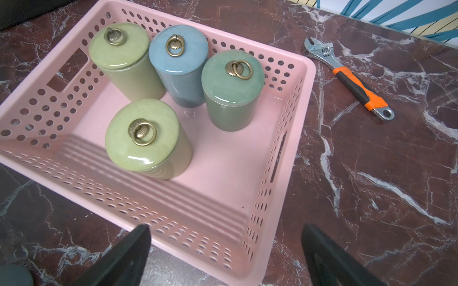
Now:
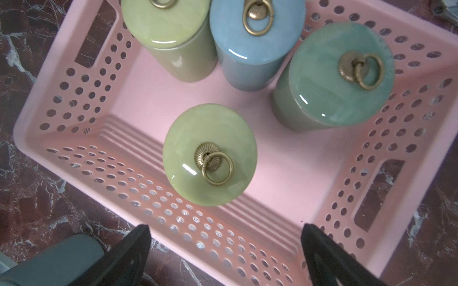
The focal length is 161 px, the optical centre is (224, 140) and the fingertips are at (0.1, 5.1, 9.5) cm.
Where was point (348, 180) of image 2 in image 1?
[268, 160]
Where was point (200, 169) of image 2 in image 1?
[131, 136]
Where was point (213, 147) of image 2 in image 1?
[142, 121]
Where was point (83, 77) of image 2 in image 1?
[51, 98]
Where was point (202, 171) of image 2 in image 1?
[132, 137]
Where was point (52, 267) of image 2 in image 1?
out of view
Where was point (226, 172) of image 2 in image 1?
[151, 136]
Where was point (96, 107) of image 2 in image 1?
[59, 125]
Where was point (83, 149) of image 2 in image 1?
[39, 159]
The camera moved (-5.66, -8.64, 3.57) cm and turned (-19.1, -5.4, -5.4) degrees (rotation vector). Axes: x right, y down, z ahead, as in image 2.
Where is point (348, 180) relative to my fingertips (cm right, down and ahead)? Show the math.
Match in image 1: (268, 160)
Lens distortion: small
Corrected for the turn = (268, 160) rotated by (19.1, 5.4, 5.4) degrees = (286, 111)
Parallax in y = 111 - 180 = -69 px
Pixels from centre = 111 - 140 = -29 px
Depth = (focal length * move down - pixels from centre * move ahead) / parallax = (161 * (-8.64) - (-29) * 3.57) / (-69) = (-1391.04 - (-103.53)) / (-69) = -1287.51 / (-69) = 18.7 cm
Right of the camera ~ 14.4 cm
Down from the camera ~ 4.4 cm
From the fingertips = (right, down, depth) - fingertips = (14.4, 4.4, 18.7) - (0.1, 5.1, 9.5) = (14.3, -0.7, 9.2) cm
Between the fingers? no
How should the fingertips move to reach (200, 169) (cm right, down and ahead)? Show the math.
Match in image 1: (131, 136)
Lens distortion: small
Corrected for the turn = (131, 136) rotated by (19.1, 5.4, 5.4) degrees = (148, 73)
Parallax in y = 73 - 169 = -96 px
Pixels from centre = 73 - 140 = -67 px
Depth = (focal length * move down - pixels from centre * move ahead) / parallax = (161 * (-8.64) - (-67) * 3.57) / (-96) = (-1391.04 - (-239.19)) / (-96) = -1151.85 / (-96) = 12.0 cm
Right of the camera ~ -1.8 cm
Down from the camera ~ 2.0 cm
From the fingertips = (right, down, depth) - fingertips = (-1.8, 2.0, 12.0) - (0.1, 5.1, 9.5) = (-1.9, -3.1, 2.5) cm
Between the fingers? no
